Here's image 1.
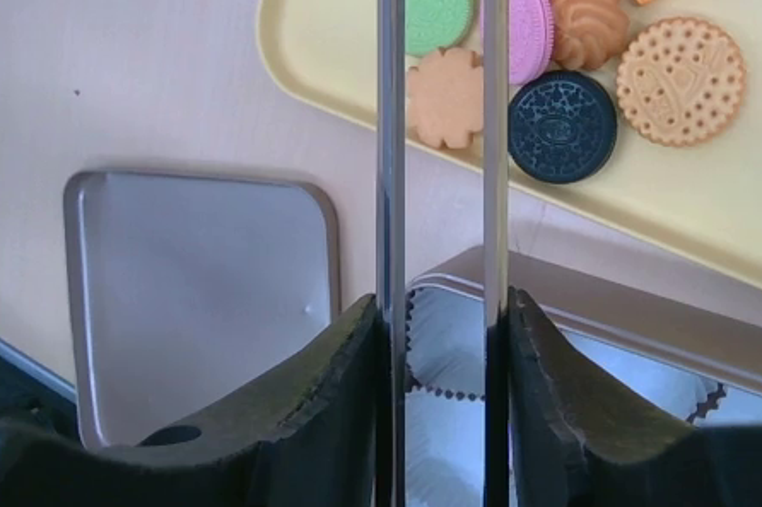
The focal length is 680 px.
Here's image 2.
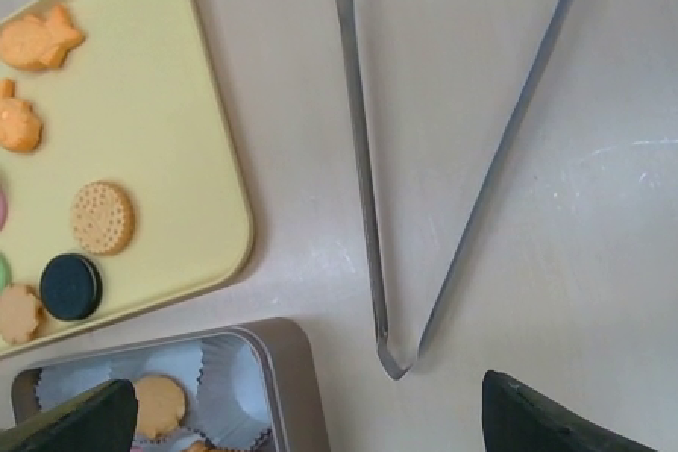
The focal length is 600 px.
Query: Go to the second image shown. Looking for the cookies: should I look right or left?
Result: left
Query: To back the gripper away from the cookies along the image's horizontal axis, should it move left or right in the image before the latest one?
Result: left
